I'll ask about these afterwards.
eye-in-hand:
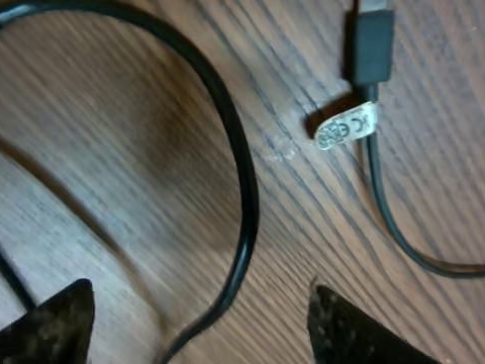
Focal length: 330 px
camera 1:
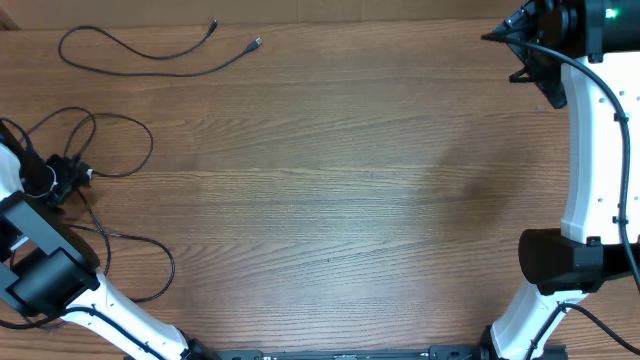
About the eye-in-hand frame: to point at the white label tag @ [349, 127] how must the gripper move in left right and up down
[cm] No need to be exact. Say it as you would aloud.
five centimetres to the right / four centimetres up
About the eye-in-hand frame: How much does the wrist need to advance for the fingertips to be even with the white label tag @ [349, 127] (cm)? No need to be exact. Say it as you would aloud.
four centimetres
